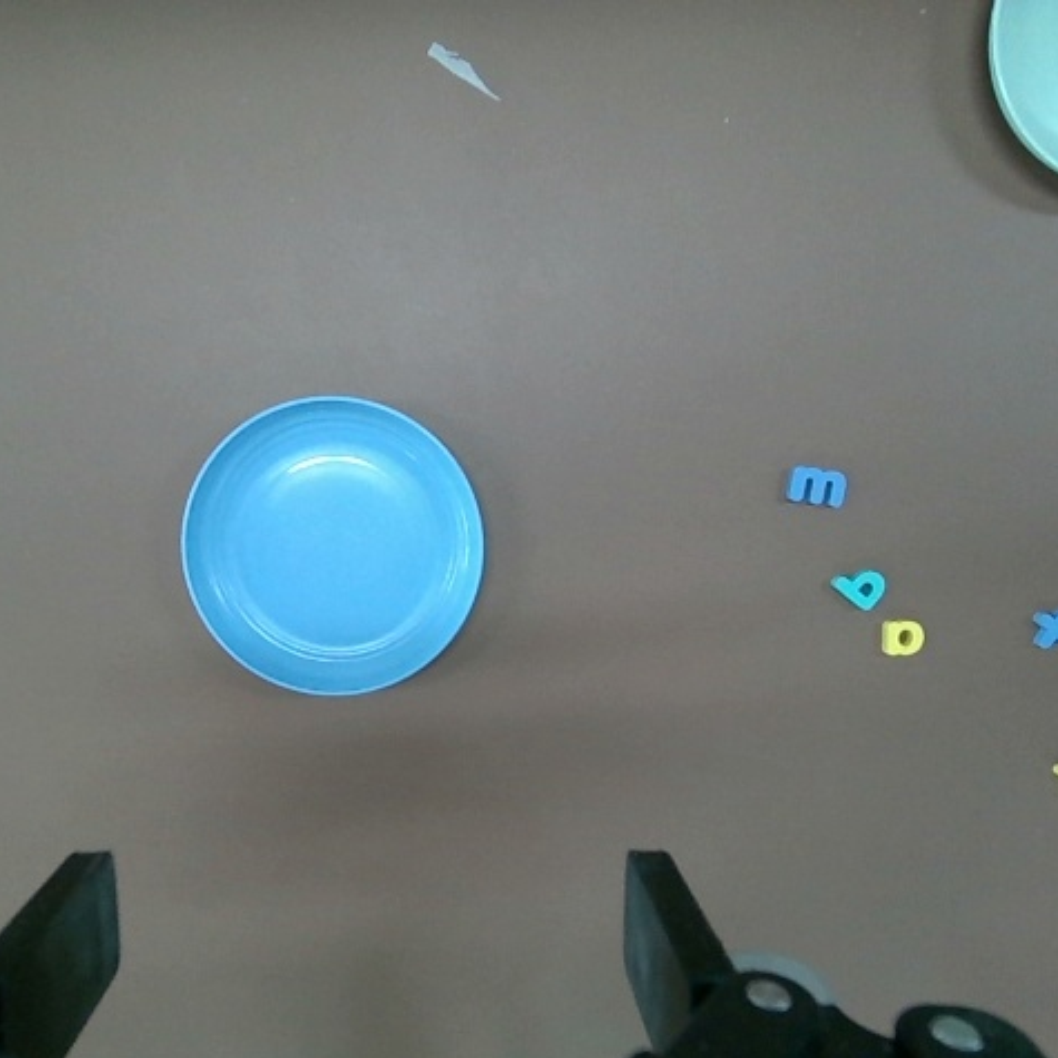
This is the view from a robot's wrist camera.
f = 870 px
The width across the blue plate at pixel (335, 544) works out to 7.8 inches.
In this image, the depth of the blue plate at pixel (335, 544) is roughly 23.0 inches.
